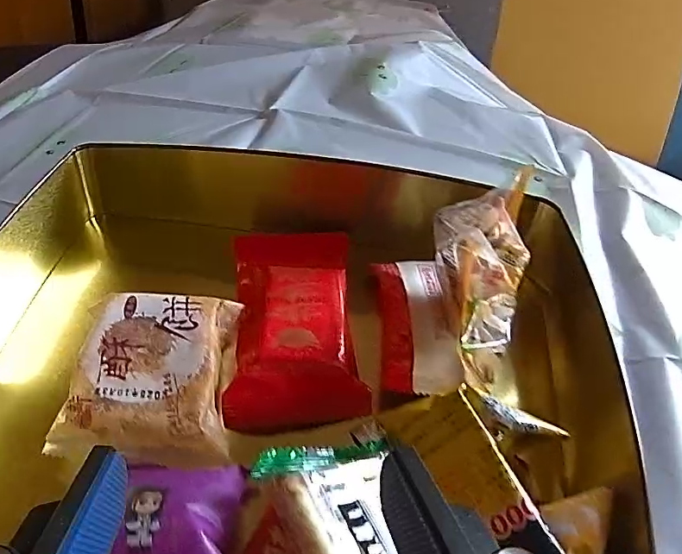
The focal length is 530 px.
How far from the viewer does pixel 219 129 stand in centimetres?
39.1

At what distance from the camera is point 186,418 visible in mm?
188

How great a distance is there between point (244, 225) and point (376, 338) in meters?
0.106

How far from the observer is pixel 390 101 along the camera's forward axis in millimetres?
439

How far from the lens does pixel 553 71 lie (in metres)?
0.889

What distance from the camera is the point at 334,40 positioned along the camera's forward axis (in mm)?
590

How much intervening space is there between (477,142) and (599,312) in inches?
9.37

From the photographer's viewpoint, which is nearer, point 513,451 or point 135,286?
point 513,451

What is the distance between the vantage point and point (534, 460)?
0.691ft

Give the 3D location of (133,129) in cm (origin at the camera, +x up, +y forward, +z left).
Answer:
(11.9, 38.6, 16.0)

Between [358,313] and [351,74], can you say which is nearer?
[358,313]

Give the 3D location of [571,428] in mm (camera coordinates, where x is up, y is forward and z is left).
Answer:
(-65, 215, -105)

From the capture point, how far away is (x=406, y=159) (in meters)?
0.382

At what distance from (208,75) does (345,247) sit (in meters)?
0.270

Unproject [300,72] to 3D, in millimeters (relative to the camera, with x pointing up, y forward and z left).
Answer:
(190, 467, 32)

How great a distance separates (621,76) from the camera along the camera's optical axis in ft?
2.788

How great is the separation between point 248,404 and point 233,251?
108mm

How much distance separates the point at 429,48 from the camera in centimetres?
51.8

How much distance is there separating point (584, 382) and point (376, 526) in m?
0.121

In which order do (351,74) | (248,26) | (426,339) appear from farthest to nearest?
(248,26) → (351,74) → (426,339)

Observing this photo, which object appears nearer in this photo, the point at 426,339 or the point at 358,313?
the point at 426,339

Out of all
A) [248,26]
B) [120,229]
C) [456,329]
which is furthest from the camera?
[248,26]

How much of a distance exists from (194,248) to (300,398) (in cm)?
12.1
